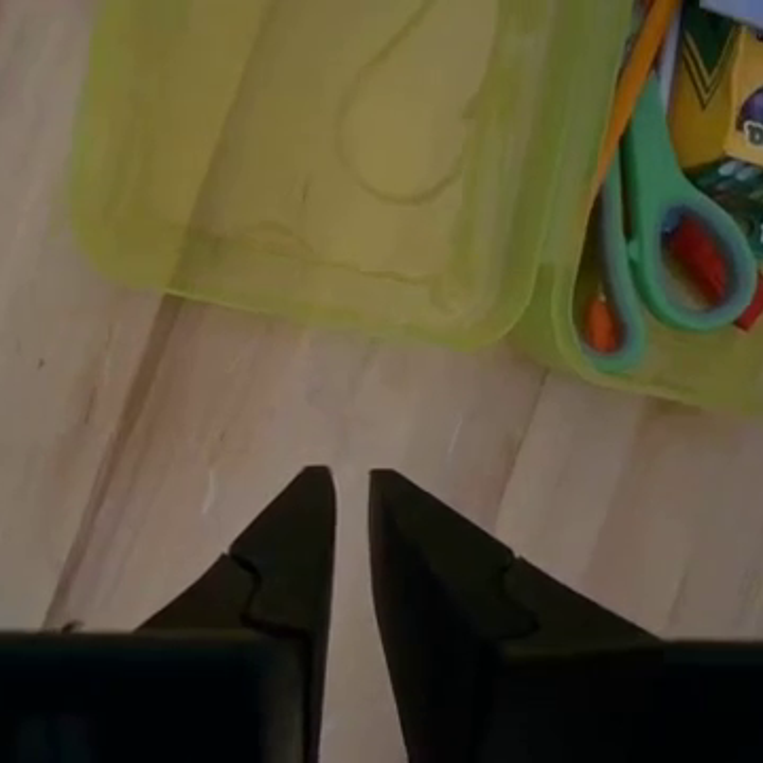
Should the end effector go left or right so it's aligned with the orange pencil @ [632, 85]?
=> right
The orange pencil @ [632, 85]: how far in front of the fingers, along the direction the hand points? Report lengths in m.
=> 0.146
